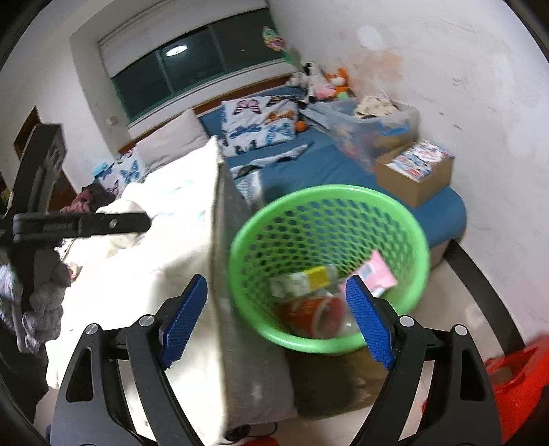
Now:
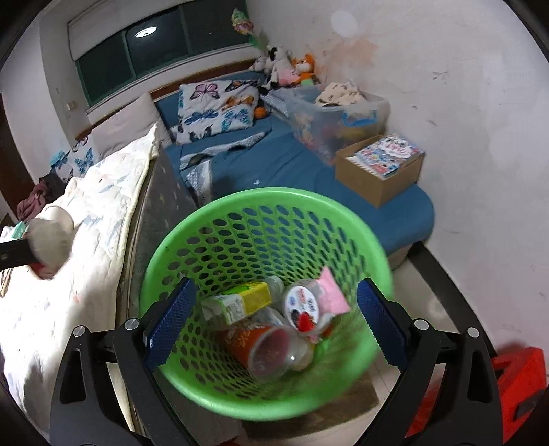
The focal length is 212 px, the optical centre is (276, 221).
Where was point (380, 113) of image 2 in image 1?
[411, 121]
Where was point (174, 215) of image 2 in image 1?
[239, 214]
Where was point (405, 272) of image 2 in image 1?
[441, 271]
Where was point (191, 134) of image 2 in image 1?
[237, 147]
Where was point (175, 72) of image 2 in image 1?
[213, 89]
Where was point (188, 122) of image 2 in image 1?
[233, 136]
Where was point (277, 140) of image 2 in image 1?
[320, 151]
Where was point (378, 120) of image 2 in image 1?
[411, 129]
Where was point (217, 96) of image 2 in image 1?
[259, 111]
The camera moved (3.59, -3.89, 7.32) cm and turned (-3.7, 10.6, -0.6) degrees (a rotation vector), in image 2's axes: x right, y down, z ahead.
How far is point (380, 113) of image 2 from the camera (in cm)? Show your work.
Same point in image 1: (411, 121)
Lens distortion: too large to triangulate
Depth ≈ 64.7 cm
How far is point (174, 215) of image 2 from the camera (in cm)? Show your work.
Same point in image 1: (239, 214)
Lens distortion: too large to triangulate
Depth ≈ 41.8 cm
